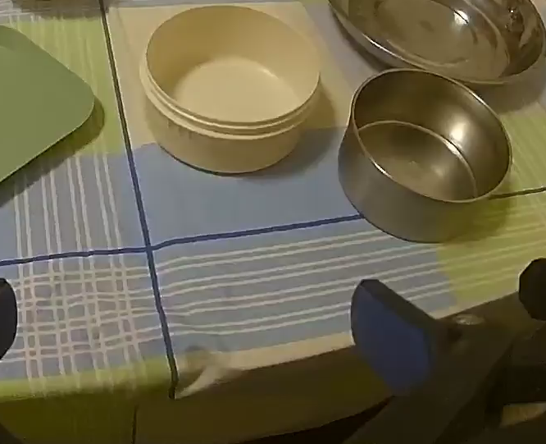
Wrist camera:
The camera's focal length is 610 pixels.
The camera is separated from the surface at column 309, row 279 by 36.2 cm.
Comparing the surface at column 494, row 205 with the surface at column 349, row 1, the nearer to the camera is the surface at column 494, row 205.
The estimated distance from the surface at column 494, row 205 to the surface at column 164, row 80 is 24.8 cm.
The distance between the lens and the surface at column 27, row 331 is 31.1 cm.
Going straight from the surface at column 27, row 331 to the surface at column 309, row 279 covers 16.4 cm.
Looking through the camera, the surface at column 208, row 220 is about 37.3 cm away.
